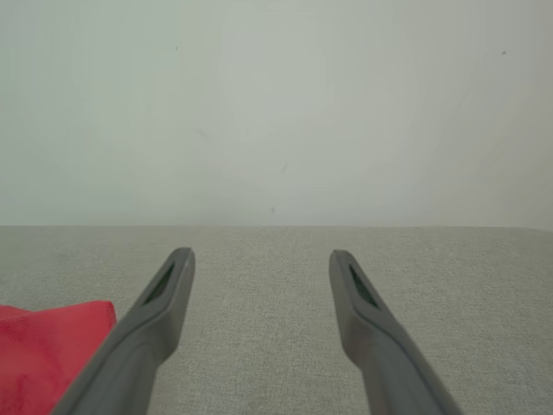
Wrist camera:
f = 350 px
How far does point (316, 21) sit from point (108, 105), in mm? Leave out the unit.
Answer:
446
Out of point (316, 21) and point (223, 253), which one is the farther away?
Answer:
point (316, 21)
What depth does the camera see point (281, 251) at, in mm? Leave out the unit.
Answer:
430
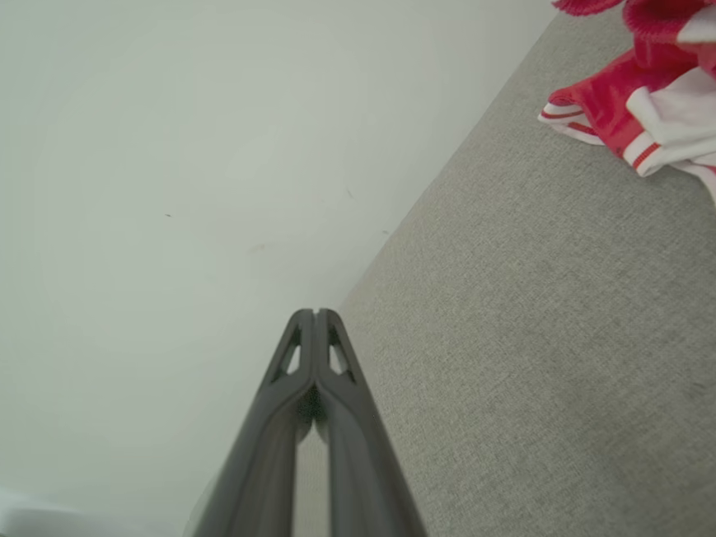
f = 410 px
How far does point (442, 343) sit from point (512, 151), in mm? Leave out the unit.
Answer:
154
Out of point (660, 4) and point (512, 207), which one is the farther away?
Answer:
point (512, 207)
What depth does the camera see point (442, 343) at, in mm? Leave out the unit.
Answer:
264
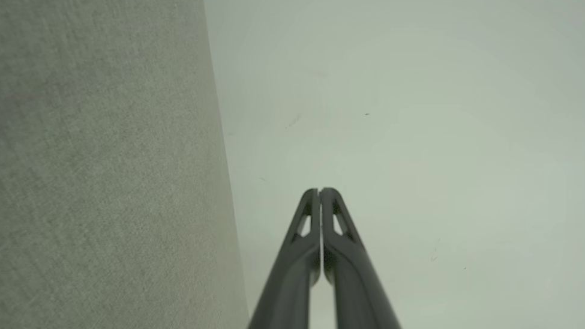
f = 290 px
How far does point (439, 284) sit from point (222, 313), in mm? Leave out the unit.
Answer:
795
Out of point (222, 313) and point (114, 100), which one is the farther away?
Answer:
point (222, 313)
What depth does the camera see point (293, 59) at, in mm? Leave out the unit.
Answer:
624
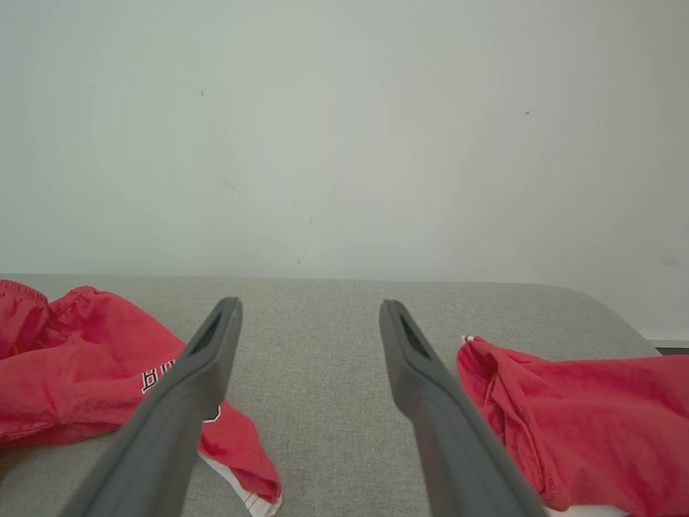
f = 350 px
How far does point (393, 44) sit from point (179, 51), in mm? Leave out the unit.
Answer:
368
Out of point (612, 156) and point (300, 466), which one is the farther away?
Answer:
point (612, 156)
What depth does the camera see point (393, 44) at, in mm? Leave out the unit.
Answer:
598
